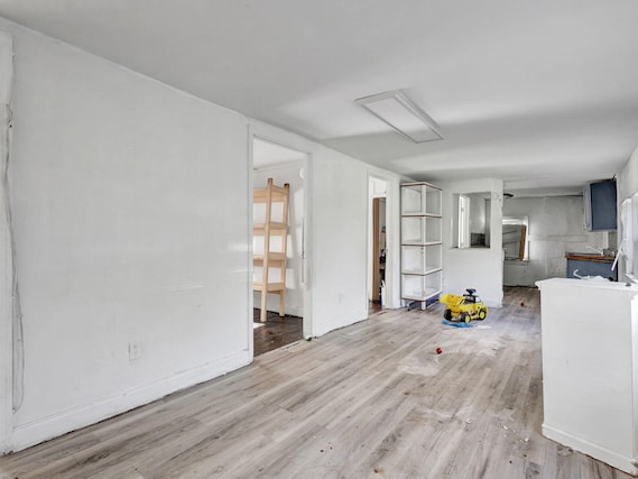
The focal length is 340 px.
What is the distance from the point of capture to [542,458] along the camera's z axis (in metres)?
1.83

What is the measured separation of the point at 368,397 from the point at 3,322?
7.60 feet

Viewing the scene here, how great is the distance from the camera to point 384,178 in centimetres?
558

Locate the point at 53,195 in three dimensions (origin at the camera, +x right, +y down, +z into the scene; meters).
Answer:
(-1.57, -0.26, 2.10)

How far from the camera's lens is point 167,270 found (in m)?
2.65

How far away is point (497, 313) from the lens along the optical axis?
548 cm

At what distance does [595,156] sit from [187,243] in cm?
518

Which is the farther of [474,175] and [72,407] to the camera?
[474,175]

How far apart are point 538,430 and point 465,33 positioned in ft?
7.91

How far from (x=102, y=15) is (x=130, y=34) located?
0.56 feet

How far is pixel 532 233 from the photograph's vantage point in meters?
8.29

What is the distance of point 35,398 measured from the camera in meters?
2.02

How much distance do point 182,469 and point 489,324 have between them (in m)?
4.31

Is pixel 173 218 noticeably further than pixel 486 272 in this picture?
No

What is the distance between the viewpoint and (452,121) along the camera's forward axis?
3187 millimetres

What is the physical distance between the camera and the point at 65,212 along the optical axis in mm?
2141

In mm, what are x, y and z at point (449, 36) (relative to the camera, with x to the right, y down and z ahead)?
(717, -1115, 1845)

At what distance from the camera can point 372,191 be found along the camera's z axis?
21.7 feet

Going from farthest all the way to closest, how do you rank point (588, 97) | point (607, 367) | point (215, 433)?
point (588, 97), point (215, 433), point (607, 367)

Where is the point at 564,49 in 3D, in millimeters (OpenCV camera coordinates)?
(1436, -1106, 1929)

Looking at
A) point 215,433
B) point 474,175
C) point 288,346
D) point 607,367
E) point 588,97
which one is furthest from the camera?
point 474,175

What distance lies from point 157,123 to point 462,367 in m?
3.35

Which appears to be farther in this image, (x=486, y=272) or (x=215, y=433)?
(x=486, y=272)
